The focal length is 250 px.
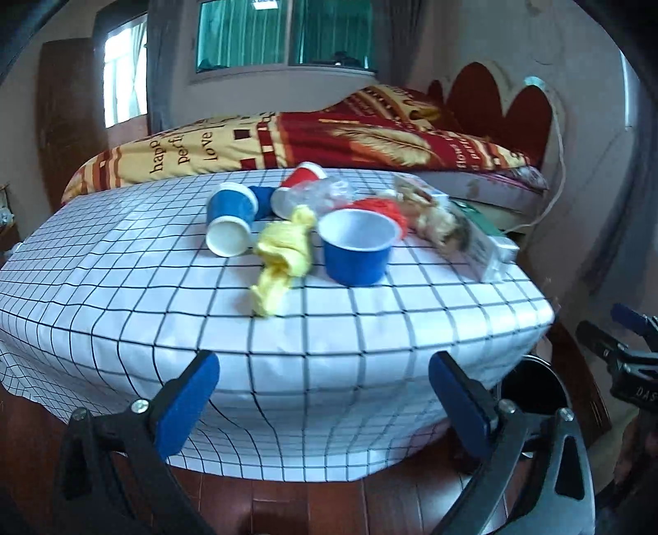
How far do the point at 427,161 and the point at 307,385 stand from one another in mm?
690

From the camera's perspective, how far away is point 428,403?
299mm

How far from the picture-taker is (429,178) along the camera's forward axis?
669mm

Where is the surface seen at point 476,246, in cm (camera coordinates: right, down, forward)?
(18.9, -4.2, 26.3)

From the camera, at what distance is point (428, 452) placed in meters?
0.458

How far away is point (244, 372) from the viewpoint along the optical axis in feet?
0.612

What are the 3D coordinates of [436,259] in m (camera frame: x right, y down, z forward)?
(0.146, -0.028, 0.293)

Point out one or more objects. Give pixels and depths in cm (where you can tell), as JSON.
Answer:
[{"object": "crumpled yellow wrapper", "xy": [284, 257], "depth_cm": 21.7}, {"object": "red paper cup", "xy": [298, 186], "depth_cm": 29.1}, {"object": "blue paper cup", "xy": [230, 221], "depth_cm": 25.4}, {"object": "upright blue cup", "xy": [357, 247]}, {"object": "table", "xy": [123, 280], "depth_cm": 24.0}]

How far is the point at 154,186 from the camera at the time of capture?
513 mm

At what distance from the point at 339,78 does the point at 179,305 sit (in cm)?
213.2

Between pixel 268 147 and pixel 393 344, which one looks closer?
pixel 393 344

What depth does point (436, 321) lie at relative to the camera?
21.2cm

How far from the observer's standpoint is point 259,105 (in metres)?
1.610

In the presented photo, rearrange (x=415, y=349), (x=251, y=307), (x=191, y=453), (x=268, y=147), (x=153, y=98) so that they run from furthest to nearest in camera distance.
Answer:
(x=153, y=98) → (x=268, y=147) → (x=191, y=453) → (x=251, y=307) → (x=415, y=349)

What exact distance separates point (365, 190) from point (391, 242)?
11.60 inches

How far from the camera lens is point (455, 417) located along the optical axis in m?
0.079

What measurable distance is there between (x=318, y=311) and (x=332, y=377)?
6.0 cm

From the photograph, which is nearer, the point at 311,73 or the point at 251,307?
the point at 251,307
